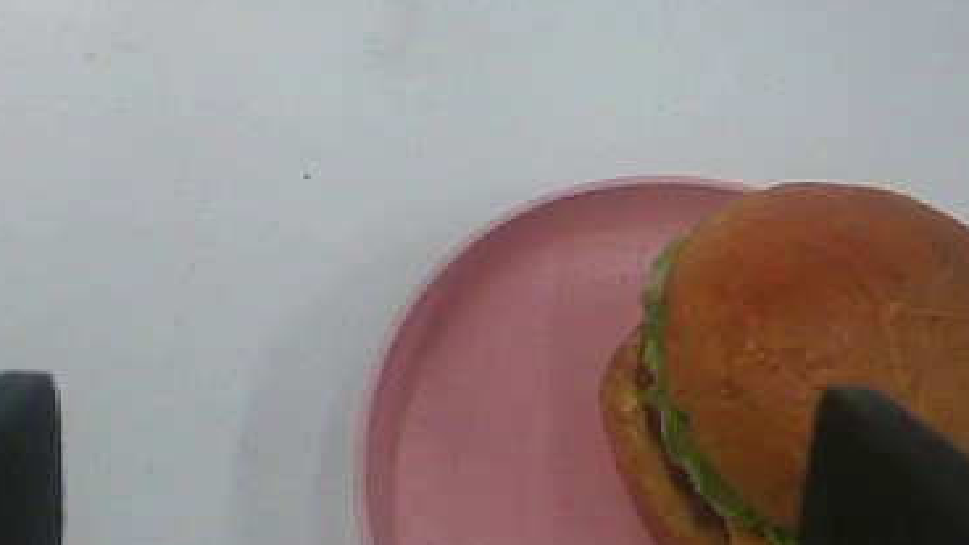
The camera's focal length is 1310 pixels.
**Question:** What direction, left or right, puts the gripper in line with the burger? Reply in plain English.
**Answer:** Right, that's it.

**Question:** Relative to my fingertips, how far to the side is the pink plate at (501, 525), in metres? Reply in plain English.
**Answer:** From here, 0.019 m right.

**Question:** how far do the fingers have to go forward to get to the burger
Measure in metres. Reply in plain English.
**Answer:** Estimated 0.171 m.

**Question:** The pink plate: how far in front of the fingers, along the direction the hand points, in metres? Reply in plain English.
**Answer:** Roughly 0.205 m.

